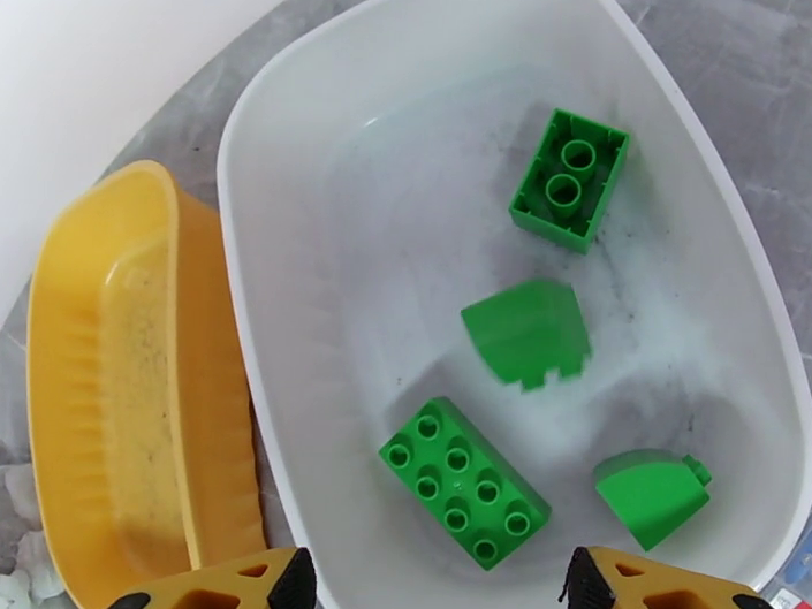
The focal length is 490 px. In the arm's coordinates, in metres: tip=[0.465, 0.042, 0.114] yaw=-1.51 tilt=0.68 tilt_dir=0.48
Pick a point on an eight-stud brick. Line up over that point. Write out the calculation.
Eight-stud brick: pixel (465, 480)
Where the gripper would land: (512, 496)
Error right in the image ~ -0.018 m
Error up in the image ~ 0.005 m
Image right, in the arm's axes = (cos(yaw), sin(yaw)) = (cos(-1.51), sin(-1.51)) = (0.061, -0.998)
Image up, in the arm's axes = (-sin(yaw), cos(yaw)) = (0.998, 0.061)
Move = error right * image right + error up * image up = -0.018 * (0.061, -0.998) + 0.005 * (0.998, 0.061) = (0.004, 0.018) m
Target = tip + move = (0.465, 0.042) + (0.004, 0.018) = (0.469, 0.060) m
Distance to move = sqrt(0.004**2 + 0.018**2) = 0.018 m
Lined up already (within 0.02 m)? 0.018 < 0.02, so yes
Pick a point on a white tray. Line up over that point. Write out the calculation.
White tray: pixel (309, 128)
Where the gripper would land: (512, 496)
Error right in the image ~ -0.085 m
Error up in the image ~ 0.154 m
Image right, in the arm's axes = (cos(yaw), sin(yaw)) = (cos(-1.51), sin(-1.51)) = (0.061, -0.998)
Image up, in the arm's axes = (-sin(yaw), cos(yaw)) = (0.998, 0.061)
Move = error right * image right + error up * image up = -0.085 * (0.061, -0.998) + 0.154 * (0.998, 0.061) = (0.149, 0.094) m
Target = tip + move = (0.465, 0.042) + (0.149, 0.094) = (0.614, 0.136) m
Distance to move = sqrt(0.149**2 + 0.094**2) = 0.176 m
Lined up already (within 0.02 m)? 0.176 >= 0.02, so no
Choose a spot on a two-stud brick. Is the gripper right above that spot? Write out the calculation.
Two-stud brick: pixel (570, 179)
Where the gripper would land: (512, 496)
Error right in the image ~ 0.026 m
Error up in the image ~ 0.114 m
Image right, in the arm's axes = (cos(yaw), sin(yaw)) = (cos(-1.51), sin(-1.51)) = (0.061, -0.998)
Image up, in the arm's axes = (-sin(yaw), cos(yaw)) = (0.998, 0.061)
Move = error right * image right + error up * image up = 0.026 * (0.061, -0.998) + 0.114 * (0.998, 0.061) = (0.115, -0.019) m
Target = tip + move = (0.465, 0.042) + (0.115, -0.019) = (0.580, 0.023) m
Distance to move = sqrt(0.115**2 + (-0.019)**2) = 0.117 m
Lined up (within 0.02 m)? 0.117 >= 0.02, so no
